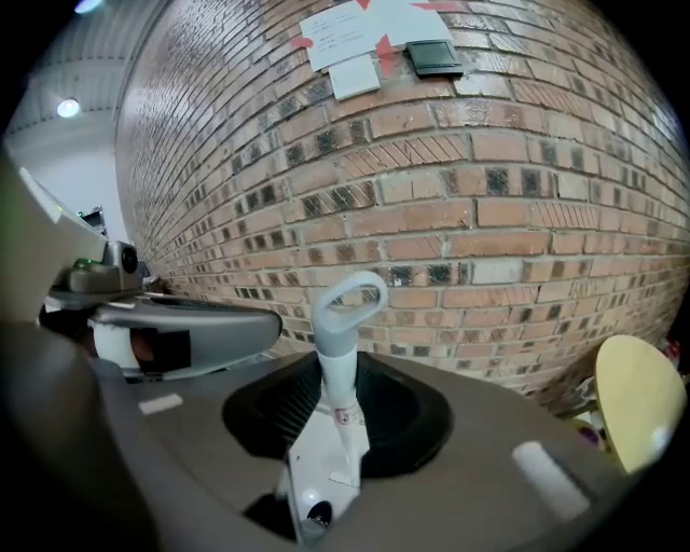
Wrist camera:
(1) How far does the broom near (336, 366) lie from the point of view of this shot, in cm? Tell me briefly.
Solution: The broom near (336, 366) is at a depth of 9 centimeters.
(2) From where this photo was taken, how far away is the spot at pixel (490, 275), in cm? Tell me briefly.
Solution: The spot at pixel (490, 275) sits 28 centimeters from the camera.
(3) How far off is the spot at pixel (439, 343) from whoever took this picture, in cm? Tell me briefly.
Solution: Relative to the camera, the spot at pixel (439, 343) sits at a depth of 39 centimeters.
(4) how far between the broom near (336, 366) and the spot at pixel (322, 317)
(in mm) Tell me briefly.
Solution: distance from the broom near (336, 366) to the spot at pixel (322, 317) is roughly 33 millimeters
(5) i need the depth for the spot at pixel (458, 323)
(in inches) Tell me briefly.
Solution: Relative to the camera, the spot at pixel (458, 323) sits at a depth of 14 inches.
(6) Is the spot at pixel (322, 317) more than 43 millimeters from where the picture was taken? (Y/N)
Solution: Y
